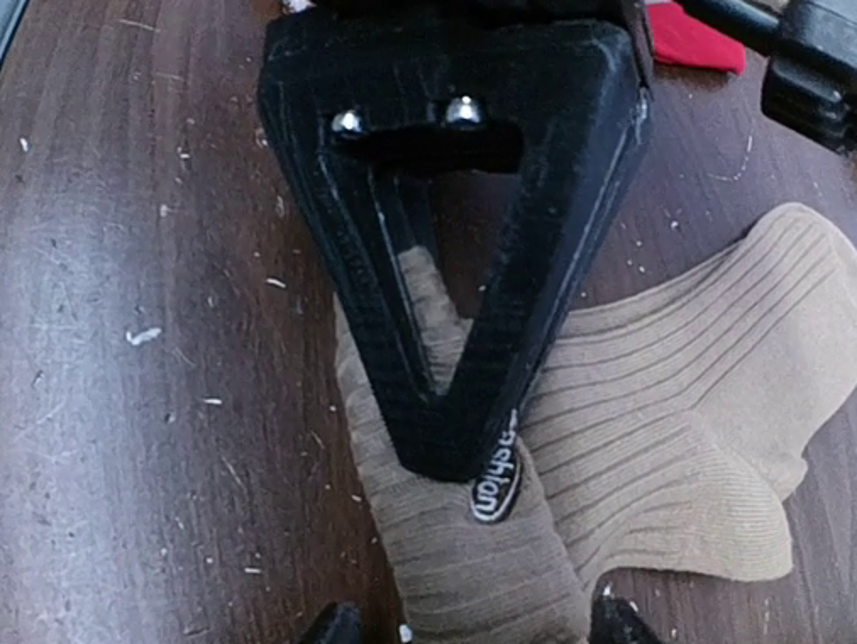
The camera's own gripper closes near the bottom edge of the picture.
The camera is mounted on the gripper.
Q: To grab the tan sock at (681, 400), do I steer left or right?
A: right
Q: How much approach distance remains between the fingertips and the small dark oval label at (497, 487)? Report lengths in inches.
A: ~0.9 in
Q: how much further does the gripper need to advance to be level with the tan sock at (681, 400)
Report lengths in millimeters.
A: ~76 mm
